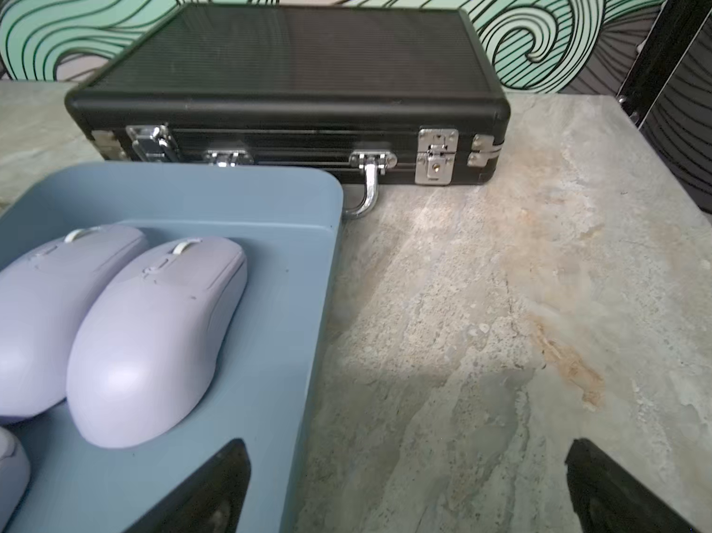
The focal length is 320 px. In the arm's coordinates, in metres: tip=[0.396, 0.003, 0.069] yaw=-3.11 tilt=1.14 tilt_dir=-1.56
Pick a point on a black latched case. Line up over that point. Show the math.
Black latched case: at (333, 89)
Where the gripper would land: (394, 491)
Error right in the picture ≈ -0.051 m
Error up in the picture ≈ 0.222 m
Picture right, in the arm's axes = (cos(yaw), sin(yaw)) = (cos(-3.11), sin(-3.11)) = (-1.000, -0.032)
Picture up, in the arm's axes = (-sin(yaw), cos(yaw)) = (0.032, -1.000)
Move = error right · picture right + error up · picture up = -0.051 · (-1.000, -0.032) + 0.222 · (0.032, -1.000) = (0.058, -0.220) m
Goal = tip + move = (0.396, 0.003) + (0.058, -0.220) = (0.454, -0.217) m
Length of the move = √(0.058² + (-0.220)²) = 0.228 m
Already lined up (within 0.02 m)? 0.228 ≥ 0.02, so no
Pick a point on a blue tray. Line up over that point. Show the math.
Blue tray: at (273, 208)
Where the gripper would land: (394, 491)
Error right in the picture ≈ -0.088 m
Error up in the picture ≈ 0.154 m
Picture right, in the arm's axes = (cos(yaw), sin(yaw)) = (cos(-3.11), sin(-3.11)) = (-1.000, -0.032)
Picture up, in the arm's axes = (-sin(yaw), cos(yaw)) = (0.032, -1.000)
Move = error right · picture right + error up · picture up = -0.088 · (-1.000, -0.032) + 0.154 · (0.032, -1.000) = (0.093, -0.151) m
Goal = tip + move = (0.396, 0.003) + (0.093, -0.151) = (0.489, -0.148) m
Length of the move = √(0.093² + (-0.151)²) = 0.177 m
Already lined up (within 0.02 m)? 0.177 ≥ 0.02, so no
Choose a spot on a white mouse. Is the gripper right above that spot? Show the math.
White mouse: at (141, 363)
Where the gripper would land: (394, 491)
Error right in the picture ≈ -0.118 m
Error up in the picture ≈ 0.042 m
Picture right, in the arm's axes = (cos(yaw), sin(yaw)) = (cos(-3.11), sin(-3.11)) = (-1.000, -0.032)
Picture up, in the arm's axes = (-sin(yaw), cos(yaw)) = (0.032, -1.000)
Move = error right · picture right + error up · picture up = -0.118 · (-1.000, -0.032) + 0.042 · (0.032, -1.000) = (0.119, -0.038) m
Goal = tip + move = (0.396, 0.003) + (0.119, -0.038) = (0.515, -0.035) m
Length of the move = √(0.119² + (-0.038)²) = 0.125 m
Lined up (within 0.02 m)? 0.125 ≥ 0.02, so no
